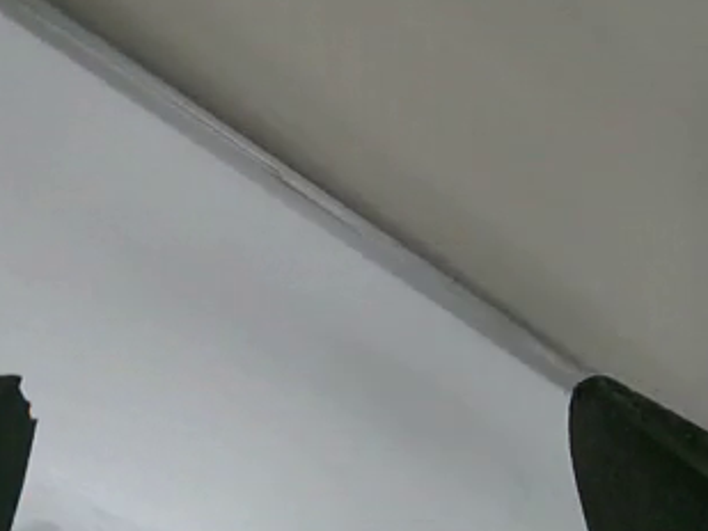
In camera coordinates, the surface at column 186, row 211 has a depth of 66.9 centimeters.
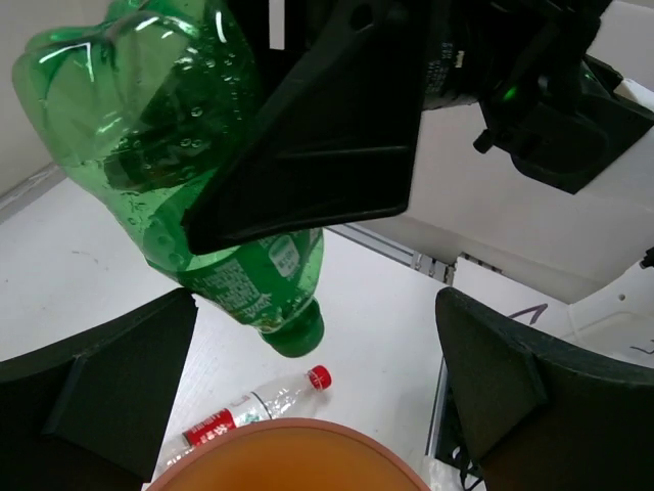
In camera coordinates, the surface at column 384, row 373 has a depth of 60.0 centimeters.
